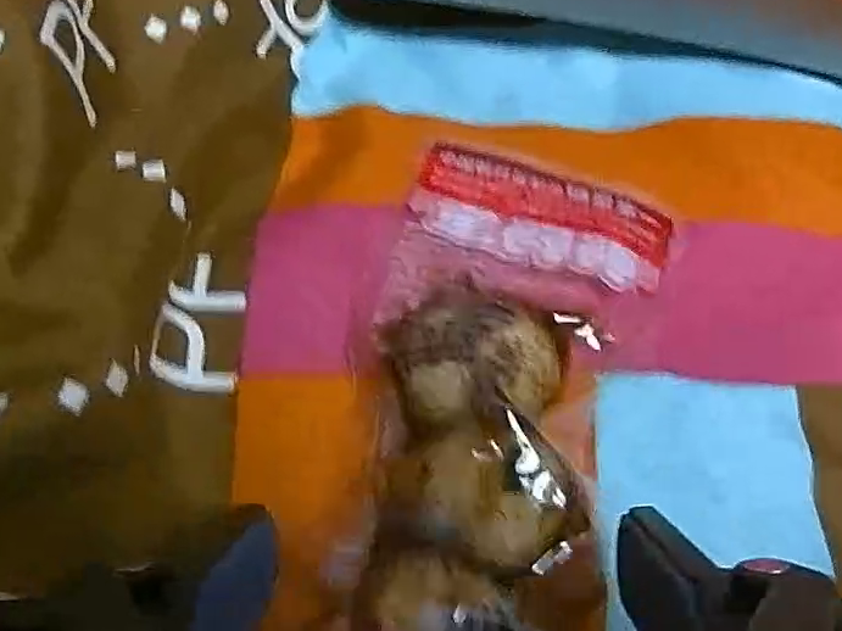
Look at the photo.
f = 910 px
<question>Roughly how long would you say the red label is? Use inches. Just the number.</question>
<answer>2.4</answer>
